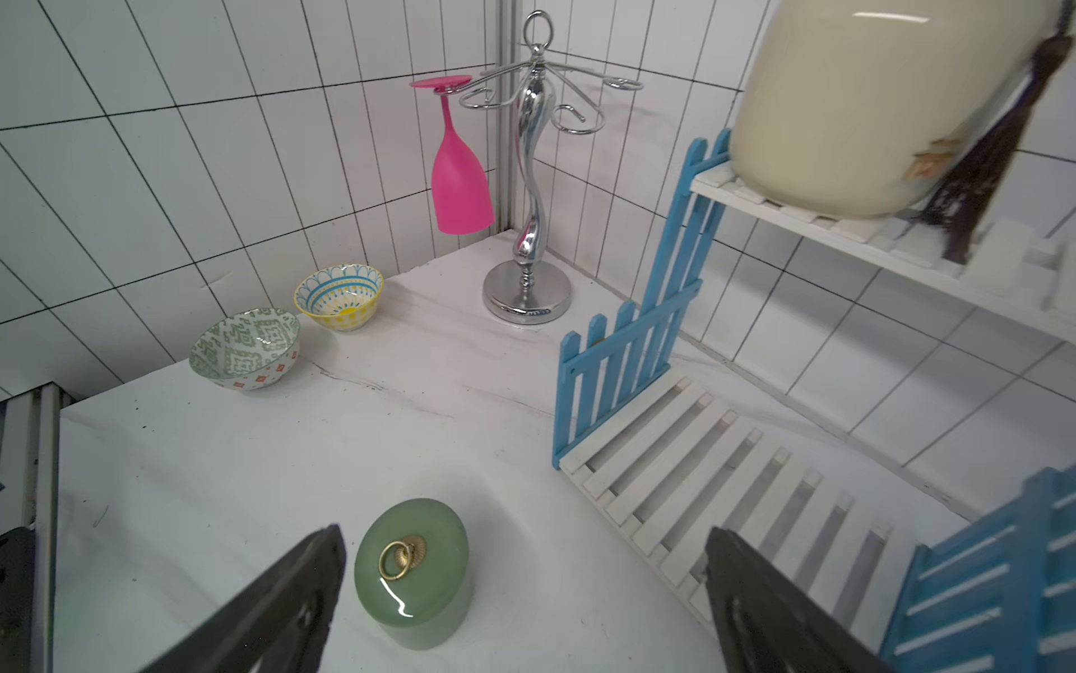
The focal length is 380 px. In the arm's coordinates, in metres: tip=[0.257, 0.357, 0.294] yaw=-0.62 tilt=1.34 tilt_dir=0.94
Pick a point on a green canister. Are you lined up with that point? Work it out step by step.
Green canister: at (413, 574)
Going straight down, the gripper lands: below the image
Offset right in the image ≈ -0.069 m
Offset up in the image ≈ 0.061 m
Image right, in the arm's axes = (cos(yaw), sin(yaw)) = (cos(-0.62), sin(-0.62)) = (0.814, -0.581)
Image up, in the arm's axes = (-sin(yaw), cos(yaw)) = (0.581, 0.814)
Move = offset right · image right + offset up · image up = -0.069 · (0.814, -0.581) + 0.061 · (0.581, 0.814) = (-0.021, 0.090) m
Goal = tip + move = (0.257, 0.357) + (-0.021, 0.090) = (0.236, 0.447) m
Length of the move = √((-0.021)² + 0.090²) = 0.092 m
Lined up (within 0.02 m)? 0.092 ≥ 0.02, so no
